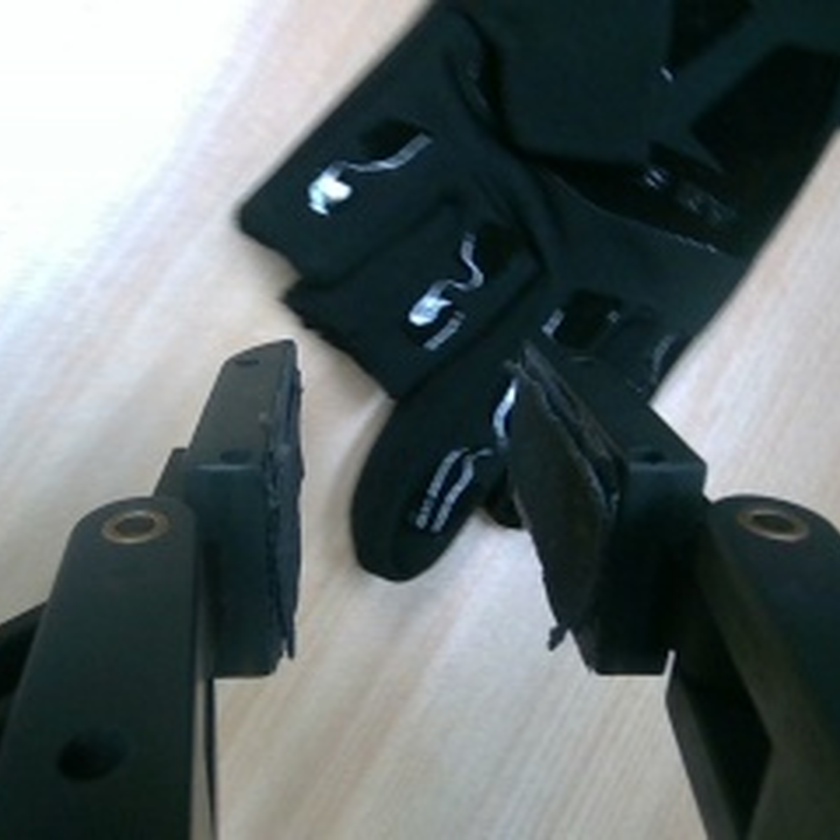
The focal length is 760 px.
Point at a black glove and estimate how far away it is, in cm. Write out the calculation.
Location: (533, 194)
Edges: (393, 54), (691, 339)
Size in pixels = sqrt((691 - 393)^2 + (339 - 54)^2) = 412 px
Real size ≈ 9.1 cm
Depth = focal length * real size / size in pixels = 760 * 9.1 / 412 = 16.8 cm
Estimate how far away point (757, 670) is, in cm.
6.3
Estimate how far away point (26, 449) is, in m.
0.155
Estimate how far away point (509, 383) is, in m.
0.157
